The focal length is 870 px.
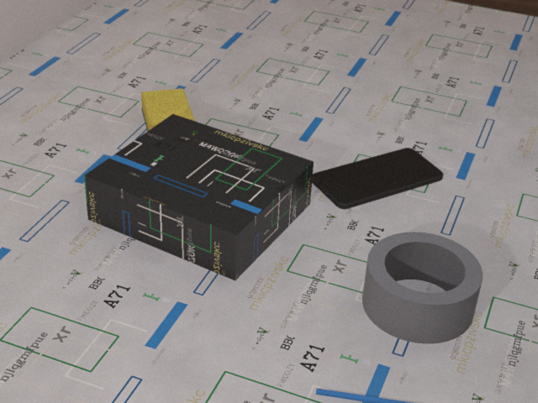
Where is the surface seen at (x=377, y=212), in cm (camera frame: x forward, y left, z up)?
(96.9, -12.1, -1.3)

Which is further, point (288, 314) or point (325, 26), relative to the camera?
point (325, 26)

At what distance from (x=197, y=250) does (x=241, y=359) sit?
14.0 centimetres

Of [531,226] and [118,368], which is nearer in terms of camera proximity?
[118,368]

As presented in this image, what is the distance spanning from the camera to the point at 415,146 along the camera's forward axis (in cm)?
109.1

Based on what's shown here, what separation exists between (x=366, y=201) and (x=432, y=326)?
226 mm

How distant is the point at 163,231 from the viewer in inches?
34.65

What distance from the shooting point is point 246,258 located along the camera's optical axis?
868 millimetres

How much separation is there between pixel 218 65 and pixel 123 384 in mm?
624

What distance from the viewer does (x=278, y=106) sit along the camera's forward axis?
3.813 ft

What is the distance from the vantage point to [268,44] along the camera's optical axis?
4.330 feet

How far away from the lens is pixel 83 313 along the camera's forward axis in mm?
814

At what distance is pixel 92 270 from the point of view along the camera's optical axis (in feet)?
2.841

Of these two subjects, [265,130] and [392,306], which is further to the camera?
[265,130]

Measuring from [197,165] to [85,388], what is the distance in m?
0.283

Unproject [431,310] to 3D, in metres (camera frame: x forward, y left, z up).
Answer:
(0.777, -0.146, -0.097)

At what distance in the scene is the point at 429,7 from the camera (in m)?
1.468
